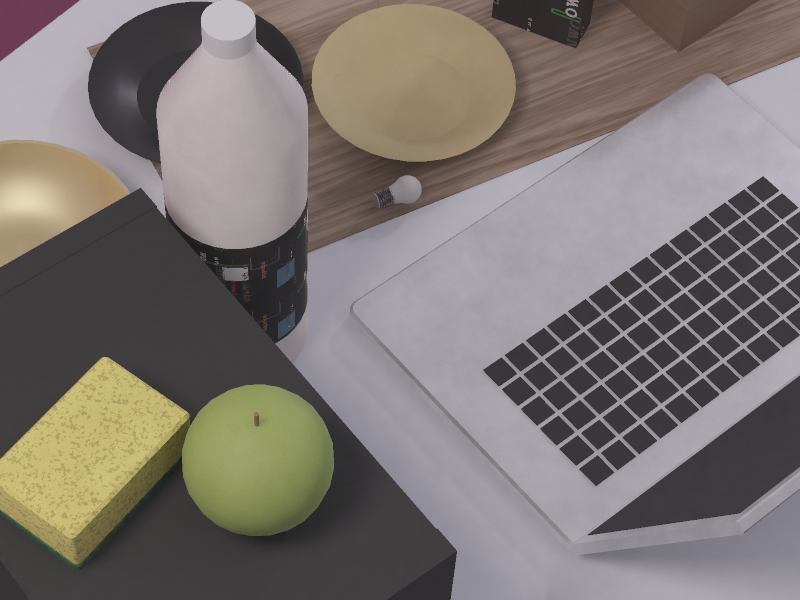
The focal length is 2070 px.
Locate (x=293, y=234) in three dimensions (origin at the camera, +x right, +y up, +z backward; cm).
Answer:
(-6.5, 4.0, -126.0)

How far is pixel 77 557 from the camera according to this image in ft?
3.46

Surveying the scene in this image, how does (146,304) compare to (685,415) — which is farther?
(685,415)

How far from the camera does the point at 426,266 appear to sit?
55.66 inches

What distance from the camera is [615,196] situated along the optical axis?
145.4 centimetres

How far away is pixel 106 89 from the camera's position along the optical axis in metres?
1.49

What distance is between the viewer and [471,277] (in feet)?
4.63

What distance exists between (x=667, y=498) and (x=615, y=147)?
32.1 cm

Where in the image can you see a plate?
(413, 82)

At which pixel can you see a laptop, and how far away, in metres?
[623,329], 1.390 metres

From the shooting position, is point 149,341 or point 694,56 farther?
point 694,56

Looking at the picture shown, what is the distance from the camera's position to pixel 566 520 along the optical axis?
130.9 cm

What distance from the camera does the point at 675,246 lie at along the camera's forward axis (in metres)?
1.43

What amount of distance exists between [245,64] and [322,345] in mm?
293

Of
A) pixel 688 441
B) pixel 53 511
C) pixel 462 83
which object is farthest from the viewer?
pixel 462 83

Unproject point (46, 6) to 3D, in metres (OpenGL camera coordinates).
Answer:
(-0.342, 0.284, -2.000)

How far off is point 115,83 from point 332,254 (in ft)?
0.69

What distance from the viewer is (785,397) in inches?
52.23

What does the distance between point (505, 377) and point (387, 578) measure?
316 millimetres
